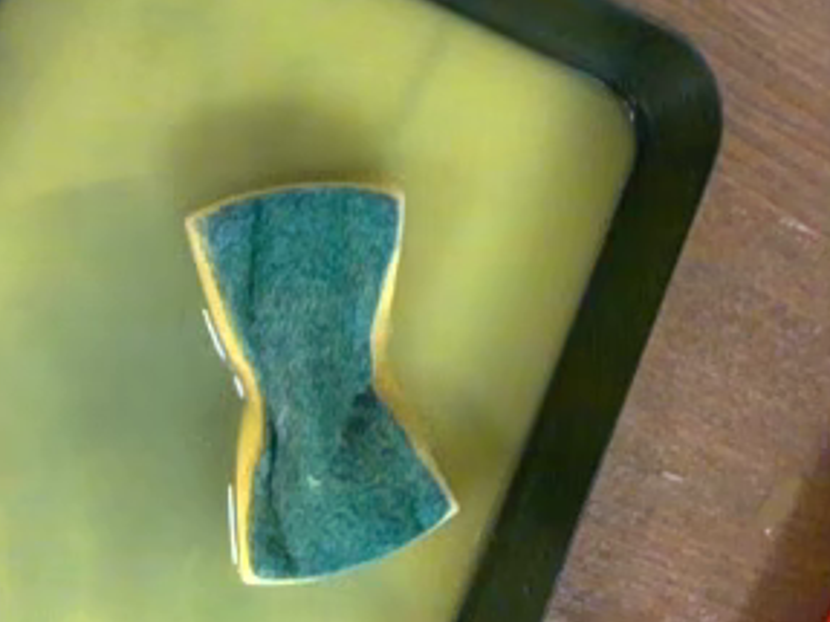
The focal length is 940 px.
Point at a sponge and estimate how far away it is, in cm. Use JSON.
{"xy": [313, 380], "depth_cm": 22.1}
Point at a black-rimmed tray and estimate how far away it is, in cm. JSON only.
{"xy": [655, 172], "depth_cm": 25.7}
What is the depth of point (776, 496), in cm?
27.8
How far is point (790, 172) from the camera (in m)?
0.290
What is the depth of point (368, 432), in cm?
22.7
